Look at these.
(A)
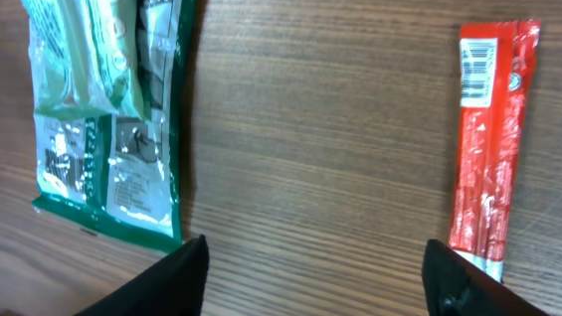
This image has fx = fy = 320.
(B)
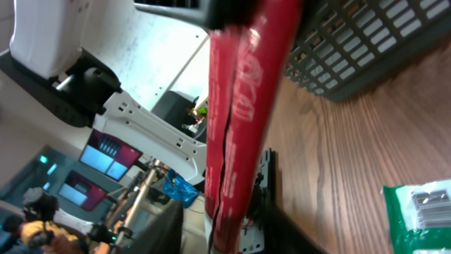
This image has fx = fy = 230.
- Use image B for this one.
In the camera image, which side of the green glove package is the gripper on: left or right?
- left
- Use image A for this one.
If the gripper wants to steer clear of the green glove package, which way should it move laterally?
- right
